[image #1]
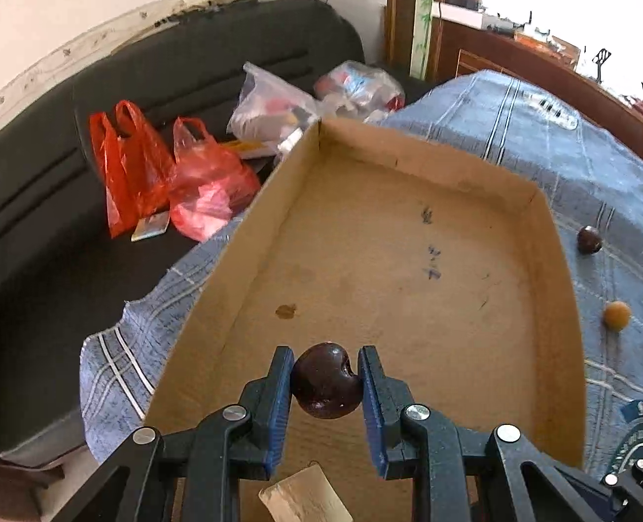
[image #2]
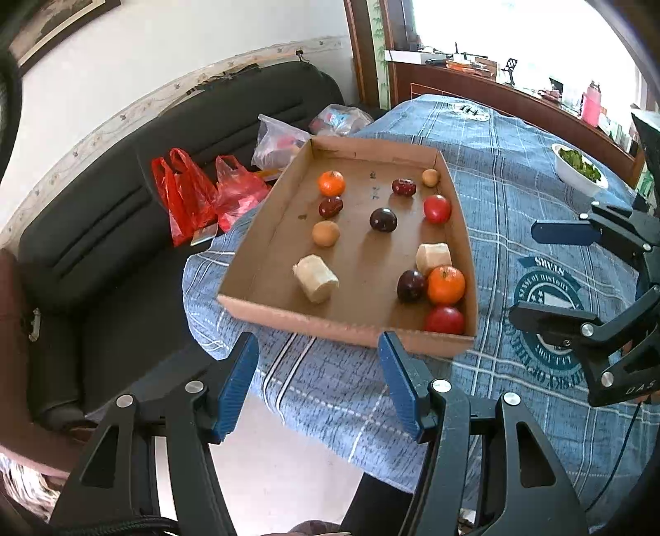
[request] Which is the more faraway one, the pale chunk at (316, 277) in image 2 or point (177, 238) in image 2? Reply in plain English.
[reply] Farther: point (177, 238) in image 2
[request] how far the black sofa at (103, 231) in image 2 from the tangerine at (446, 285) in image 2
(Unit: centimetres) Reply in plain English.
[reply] About 116.1 cm apart.
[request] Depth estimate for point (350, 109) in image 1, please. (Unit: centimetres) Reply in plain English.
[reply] Looks like 79.5 cm.
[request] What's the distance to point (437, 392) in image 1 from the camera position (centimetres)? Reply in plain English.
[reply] 14.1 cm or so.
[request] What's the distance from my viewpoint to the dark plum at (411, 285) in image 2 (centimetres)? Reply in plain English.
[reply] It's about 19.8 cm away.
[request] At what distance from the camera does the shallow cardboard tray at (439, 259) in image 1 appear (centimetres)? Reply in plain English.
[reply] I'd estimate 19.4 cm.
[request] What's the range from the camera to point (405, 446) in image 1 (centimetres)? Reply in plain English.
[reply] I'd say 6.7 cm.
